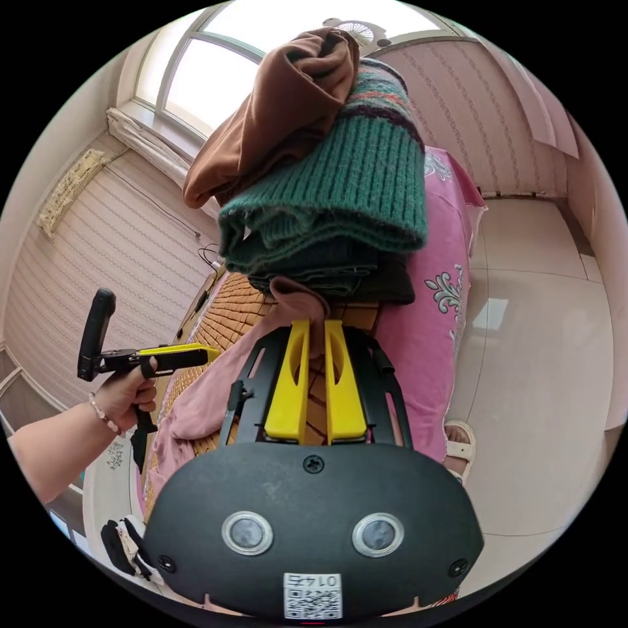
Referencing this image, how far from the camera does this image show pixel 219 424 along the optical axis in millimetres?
270

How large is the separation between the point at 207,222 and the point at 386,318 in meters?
2.234

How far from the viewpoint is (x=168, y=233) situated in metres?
1.410

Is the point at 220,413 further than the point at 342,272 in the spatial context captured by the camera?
Yes

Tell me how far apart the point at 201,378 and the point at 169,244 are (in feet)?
6.062

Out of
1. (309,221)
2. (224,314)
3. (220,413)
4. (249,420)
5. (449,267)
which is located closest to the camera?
(249,420)

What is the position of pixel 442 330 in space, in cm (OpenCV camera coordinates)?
(12.8, 0.9, 15.9)

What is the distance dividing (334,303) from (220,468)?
195mm

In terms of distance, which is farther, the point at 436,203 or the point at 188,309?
the point at 188,309

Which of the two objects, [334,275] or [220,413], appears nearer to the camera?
[334,275]

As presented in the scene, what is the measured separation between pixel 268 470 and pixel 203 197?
0.325m

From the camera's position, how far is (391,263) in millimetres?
153

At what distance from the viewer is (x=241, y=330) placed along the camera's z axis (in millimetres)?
401

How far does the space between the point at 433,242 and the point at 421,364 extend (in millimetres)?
144

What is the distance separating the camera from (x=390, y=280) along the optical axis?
151 millimetres

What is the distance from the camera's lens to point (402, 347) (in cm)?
15.9

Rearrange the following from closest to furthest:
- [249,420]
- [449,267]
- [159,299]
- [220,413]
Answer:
[249,420] < [449,267] < [220,413] < [159,299]

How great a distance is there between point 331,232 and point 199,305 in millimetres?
1201

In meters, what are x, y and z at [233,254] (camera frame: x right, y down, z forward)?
(-0.103, -0.084, 0.208)

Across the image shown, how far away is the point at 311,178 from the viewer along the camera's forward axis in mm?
107

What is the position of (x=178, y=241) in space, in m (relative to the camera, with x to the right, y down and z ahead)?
(-1.439, -0.845, 1.499)

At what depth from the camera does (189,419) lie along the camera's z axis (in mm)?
345

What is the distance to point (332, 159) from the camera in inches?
4.04
